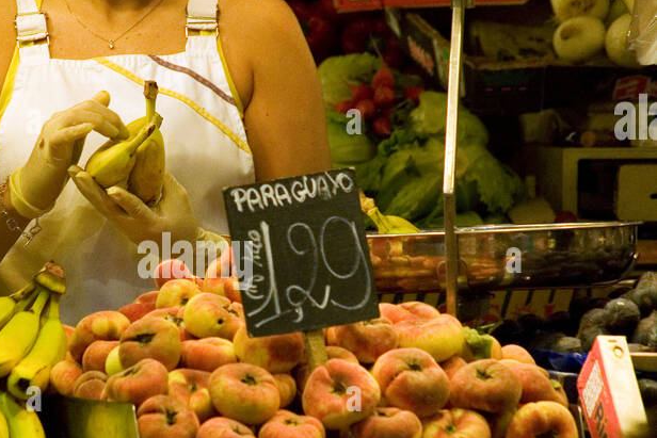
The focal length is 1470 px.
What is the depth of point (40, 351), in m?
2.40
